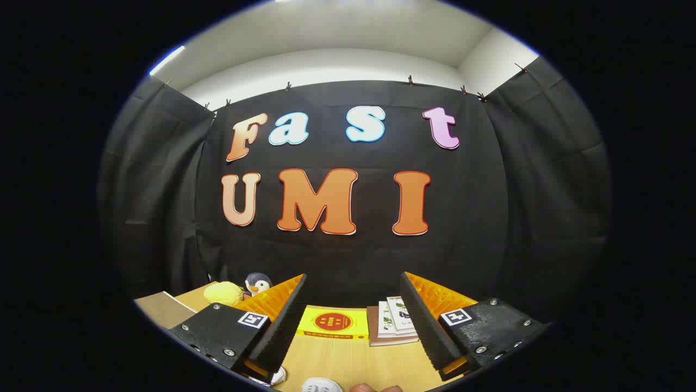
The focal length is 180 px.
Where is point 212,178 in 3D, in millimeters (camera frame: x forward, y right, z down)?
(840, -875, -172)

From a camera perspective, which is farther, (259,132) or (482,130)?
(259,132)

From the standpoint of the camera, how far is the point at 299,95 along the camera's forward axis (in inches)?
31.41

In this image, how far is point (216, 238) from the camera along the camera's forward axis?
32.58 inches

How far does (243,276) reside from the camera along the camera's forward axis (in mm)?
785

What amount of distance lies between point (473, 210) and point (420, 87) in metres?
0.776

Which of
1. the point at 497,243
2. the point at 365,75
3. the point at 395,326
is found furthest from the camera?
the point at 365,75

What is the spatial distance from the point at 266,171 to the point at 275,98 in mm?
544

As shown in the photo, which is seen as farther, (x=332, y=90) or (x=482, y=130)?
(x=332, y=90)

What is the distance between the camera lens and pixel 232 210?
0.807m

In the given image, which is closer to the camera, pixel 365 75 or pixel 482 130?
pixel 482 130

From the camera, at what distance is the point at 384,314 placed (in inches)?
19.41

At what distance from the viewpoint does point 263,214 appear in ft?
2.548

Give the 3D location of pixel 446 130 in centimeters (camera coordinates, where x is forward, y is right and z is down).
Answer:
(70.2, 43.9, -39.7)

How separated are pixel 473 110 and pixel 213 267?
186.7 cm

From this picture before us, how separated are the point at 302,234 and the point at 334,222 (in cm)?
15.8

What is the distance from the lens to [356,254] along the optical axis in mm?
719

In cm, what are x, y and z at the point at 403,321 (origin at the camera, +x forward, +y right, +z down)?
(40.9, 14.9, 40.9)

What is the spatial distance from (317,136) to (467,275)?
1.042m

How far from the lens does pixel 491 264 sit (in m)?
0.647

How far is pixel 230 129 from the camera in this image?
0.842m

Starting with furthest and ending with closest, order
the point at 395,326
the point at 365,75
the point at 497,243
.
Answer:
the point at 365,75, the point at 497,243, the point at 395,326

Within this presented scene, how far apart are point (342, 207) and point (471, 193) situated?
58.2cm
